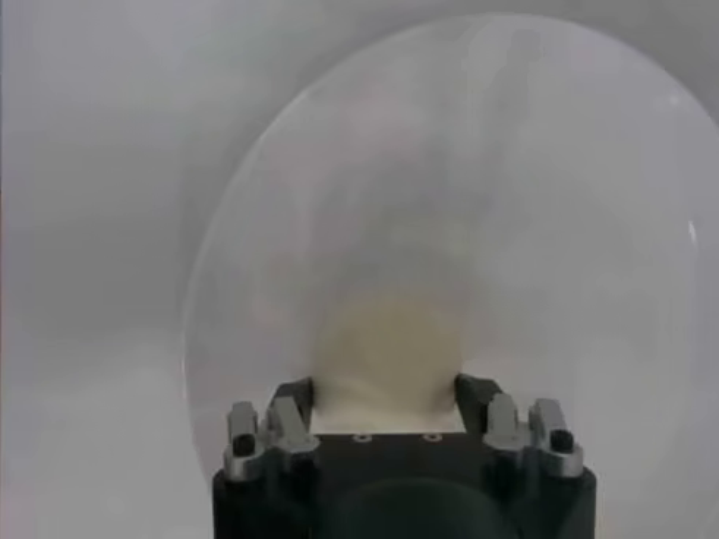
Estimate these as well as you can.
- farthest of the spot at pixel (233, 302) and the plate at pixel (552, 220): plate at pixel (552, 220)
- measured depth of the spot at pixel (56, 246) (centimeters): 21
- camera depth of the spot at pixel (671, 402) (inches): 11
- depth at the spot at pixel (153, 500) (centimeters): 23
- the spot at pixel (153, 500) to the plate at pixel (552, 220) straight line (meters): 0.25
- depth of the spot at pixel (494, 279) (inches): 10
